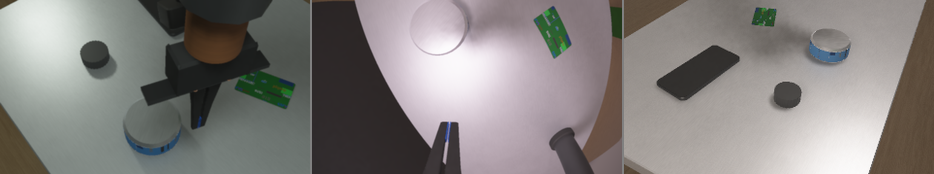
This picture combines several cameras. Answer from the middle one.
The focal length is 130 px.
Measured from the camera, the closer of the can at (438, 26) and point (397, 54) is the can at (438, 26).
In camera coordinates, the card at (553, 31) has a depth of 18.0 centimeters.
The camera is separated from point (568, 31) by 17.6 centimeters.
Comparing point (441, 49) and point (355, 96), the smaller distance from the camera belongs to point (441, 49).
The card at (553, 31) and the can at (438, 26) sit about 19.4 centimeters from each other.
